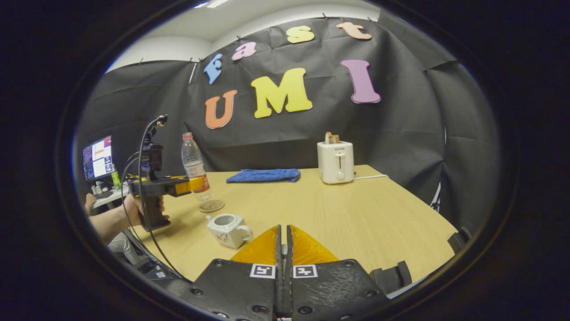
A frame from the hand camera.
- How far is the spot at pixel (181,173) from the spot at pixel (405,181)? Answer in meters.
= 1.626
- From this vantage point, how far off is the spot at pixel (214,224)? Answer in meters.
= 0.202
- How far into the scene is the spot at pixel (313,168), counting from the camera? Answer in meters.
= 0.775
